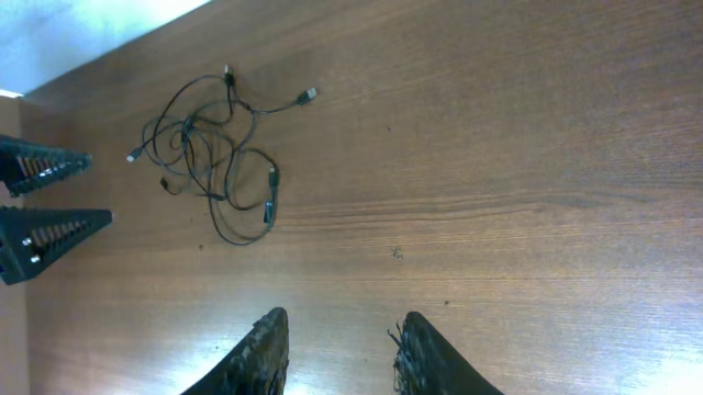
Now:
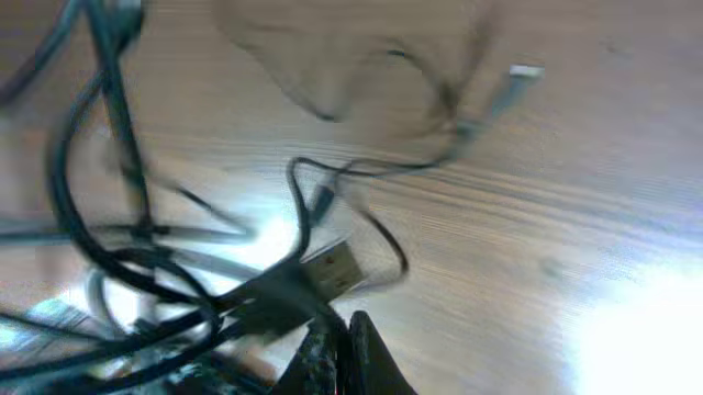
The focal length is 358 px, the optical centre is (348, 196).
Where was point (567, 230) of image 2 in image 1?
[397, 227]
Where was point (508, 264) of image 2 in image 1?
[374, 259]
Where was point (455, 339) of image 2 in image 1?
[359, 329]
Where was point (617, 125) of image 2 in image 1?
[401, 162]
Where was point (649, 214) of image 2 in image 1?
[430, 205]
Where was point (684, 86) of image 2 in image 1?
[420, 138]
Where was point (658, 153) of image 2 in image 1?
[422, 171]
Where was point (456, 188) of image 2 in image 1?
[336, 218]
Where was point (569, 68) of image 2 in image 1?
[373, 140]
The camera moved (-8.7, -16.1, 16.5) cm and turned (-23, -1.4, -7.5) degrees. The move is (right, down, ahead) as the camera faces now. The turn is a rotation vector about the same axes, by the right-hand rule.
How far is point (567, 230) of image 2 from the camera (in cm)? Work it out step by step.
Match in image 1: (397, 227)
Lens distortion: small
Corrected for the turn = (397, 227) rotated by (23, 1.4, 7.5) degrees = (414, 87)
Shift in x = 414 − 567 = -153 px
Pixels from centre = 414 − 348 = 66 px
Depth = (focal length × move right − pixels from centre × move ahead) ÷ shift = (358 × (-8.7) − 66 × 16.5) ÷ (-153) = (-3114.6 − 1089) ÷ (-153) = -4203.6 ÷ (-153) = 27.5 cm
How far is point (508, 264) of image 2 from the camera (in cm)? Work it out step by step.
Match in image 1: (374, 259)
Lens distortion: small
Corrected for the turn = (374, 259) rotated by (23, 1.4, 7.5) degrees = (384, 117)
Shift in y = 117 − 264 = -147 px
Pixels from centre = 117 − 196 = -79 px
Depth = (focal length × move down − pixels from centre × move ahead) ÷ shift = (358 × (-16.1) − (-79) × 16.5) ÷ (-147) = (-5763.8 − (-1303.5)) ÷ (-147) = -4460.3 ÷ (-147) = 30.3 cm
